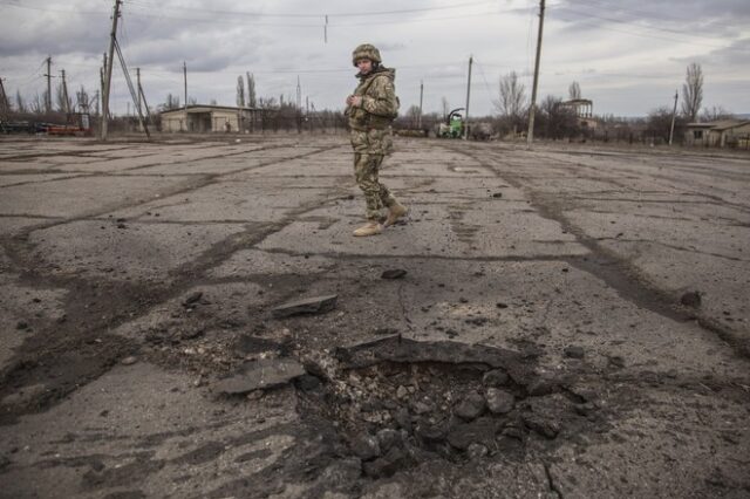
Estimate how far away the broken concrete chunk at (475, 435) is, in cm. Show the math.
Endpoints: (447, 442), (497, 423)
Actual size ≈ 18.2 cm
Size in the image = √((497 - 447)² + (442 - 423)²) = 53 px
Focal length ≈ 510 px
Distance from the camera = focal length × actual size / size in the image = 510 × 18.2 / 53 = 175.1 cm
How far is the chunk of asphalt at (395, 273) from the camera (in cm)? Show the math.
Endpoints: (381, 273), (407, 273)
Actual size ≈ 16.1 cm
Size in the image = 407 - 381 = 26 px
Distance from the camera = focal length × actual size / size in the image = 510 × 16.1 / 26 = 315.8 cm
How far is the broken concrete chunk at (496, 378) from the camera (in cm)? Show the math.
Endpoints: (482, 378), (509, 378)
Actual size ≈ 11.0 cm
Size in the image = 509 - 482 = 27 px
Distance from the camera = focal length × actual size / size in the image = 510 × 11.0 / 27 = 207.8 cm
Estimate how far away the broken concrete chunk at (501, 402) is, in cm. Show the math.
Endpoints: (485, 400), (514, 400)
Actual size ≈ 10.7 cm
Size in the image = 514 - 485 = 29 px
Distance from the camera = focal length × actual size / size in the image = 510 × 10.7 / 29 = 188.2 cm
